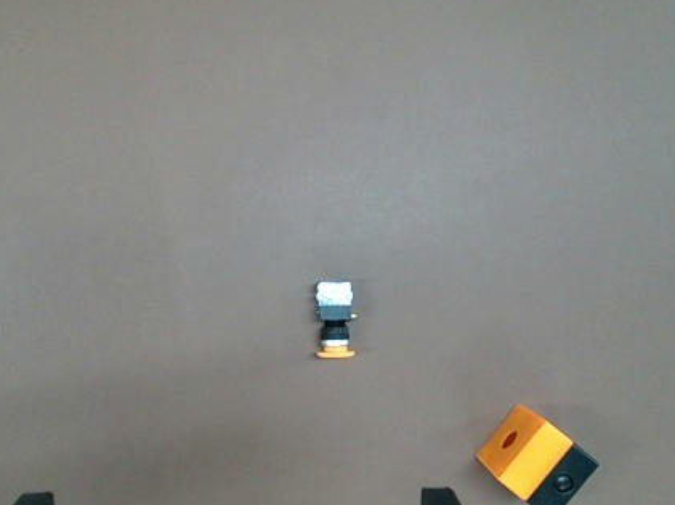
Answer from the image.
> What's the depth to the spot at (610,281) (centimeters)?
66.9 cm
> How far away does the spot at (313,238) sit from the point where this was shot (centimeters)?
65.2 cm
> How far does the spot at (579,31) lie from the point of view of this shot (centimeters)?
67.4 cm
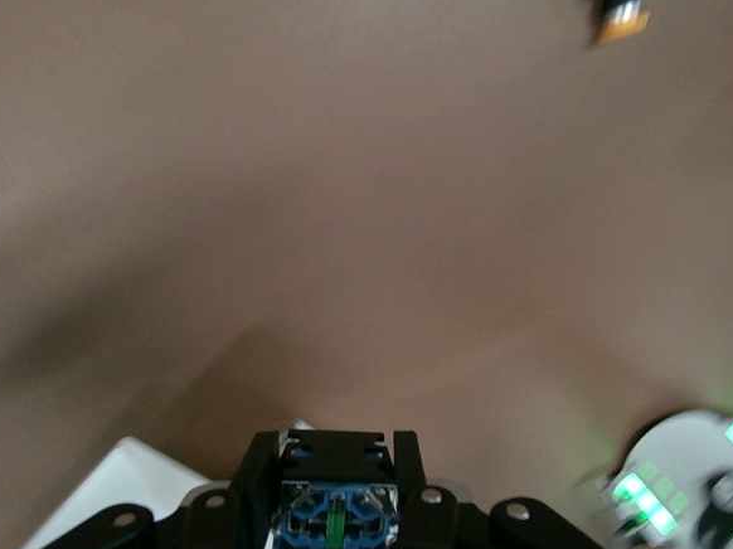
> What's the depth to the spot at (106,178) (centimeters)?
43.1 cm
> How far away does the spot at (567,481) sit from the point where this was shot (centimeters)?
64.9 cm
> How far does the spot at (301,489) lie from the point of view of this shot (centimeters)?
13.3 cm
